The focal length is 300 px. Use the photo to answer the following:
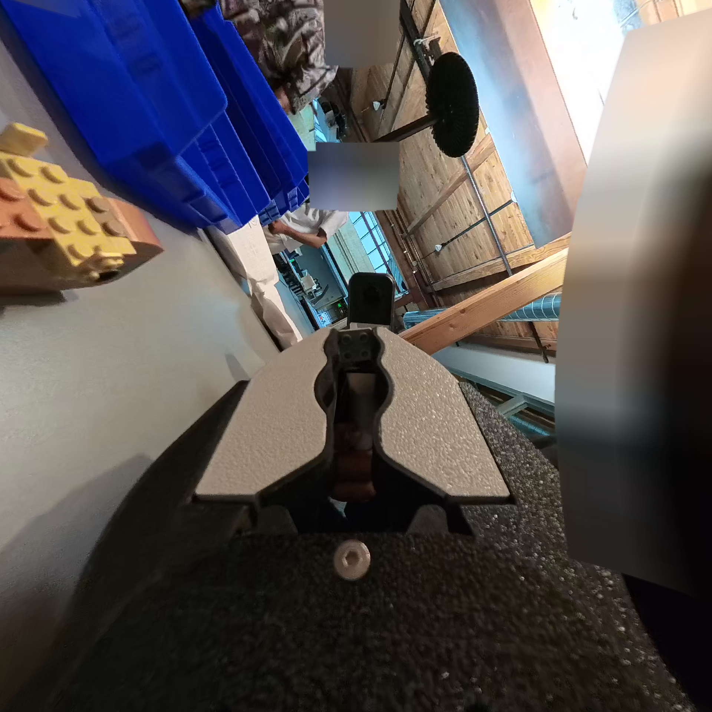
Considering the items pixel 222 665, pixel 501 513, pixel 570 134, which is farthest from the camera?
pixel 570 134

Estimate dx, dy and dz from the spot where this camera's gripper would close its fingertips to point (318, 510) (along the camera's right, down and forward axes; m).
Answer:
(-0.031, 0.143, 0.112)

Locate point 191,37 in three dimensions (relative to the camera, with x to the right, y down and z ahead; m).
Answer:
(-0.110, -0.213, 0.199)

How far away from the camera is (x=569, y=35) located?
1.733 m

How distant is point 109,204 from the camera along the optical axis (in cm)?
10.4

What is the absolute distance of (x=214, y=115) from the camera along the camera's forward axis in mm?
209

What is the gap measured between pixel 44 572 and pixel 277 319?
1.414ft

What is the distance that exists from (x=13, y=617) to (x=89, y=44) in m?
0.315

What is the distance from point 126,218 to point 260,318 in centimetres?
38.7

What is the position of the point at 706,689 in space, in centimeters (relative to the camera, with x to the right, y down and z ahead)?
(15.8, 15.0, 13.5)

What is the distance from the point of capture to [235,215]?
40.1cm

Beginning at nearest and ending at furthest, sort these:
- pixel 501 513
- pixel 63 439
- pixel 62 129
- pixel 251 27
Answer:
pixel 501 513 → pixel 63 439 → pixel 62 129 → pixel 251 27

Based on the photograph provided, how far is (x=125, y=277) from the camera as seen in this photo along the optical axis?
17.7cm

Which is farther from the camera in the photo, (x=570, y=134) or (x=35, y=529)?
(x=570, y=134)

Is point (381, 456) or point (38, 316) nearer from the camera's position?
point (381, 456)

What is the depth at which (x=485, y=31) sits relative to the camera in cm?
191.5

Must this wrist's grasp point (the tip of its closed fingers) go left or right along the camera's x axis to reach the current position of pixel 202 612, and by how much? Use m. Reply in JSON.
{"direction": "left", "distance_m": 0.022}

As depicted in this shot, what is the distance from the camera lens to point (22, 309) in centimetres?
10.6

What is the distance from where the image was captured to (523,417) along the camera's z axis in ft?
11.018

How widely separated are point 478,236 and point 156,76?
458.3 centimetres

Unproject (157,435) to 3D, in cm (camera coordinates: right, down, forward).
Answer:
(-9.2, 3.7, 13.9)

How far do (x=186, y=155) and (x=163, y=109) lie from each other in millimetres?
214

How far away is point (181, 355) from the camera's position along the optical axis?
0.195m

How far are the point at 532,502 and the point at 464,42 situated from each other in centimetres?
280.1

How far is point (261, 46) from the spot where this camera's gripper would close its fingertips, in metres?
0.903

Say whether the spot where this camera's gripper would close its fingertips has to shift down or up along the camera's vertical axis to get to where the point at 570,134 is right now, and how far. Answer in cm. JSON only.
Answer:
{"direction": "up", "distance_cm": 145.7}

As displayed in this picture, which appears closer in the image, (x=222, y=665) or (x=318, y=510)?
(x=222, y=665)
